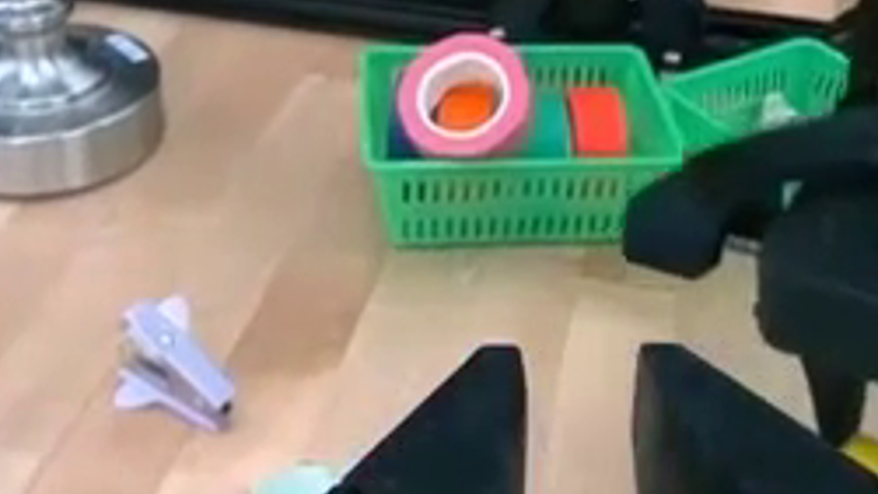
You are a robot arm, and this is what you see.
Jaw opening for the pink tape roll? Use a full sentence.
The width across the pink tape roll works out to 2.5 inches.
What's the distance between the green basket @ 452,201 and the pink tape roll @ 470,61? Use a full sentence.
The real-world distance between the green basket @ 452,201 and the pink tape roll @ 470,61 is approximately 2.7 inches.
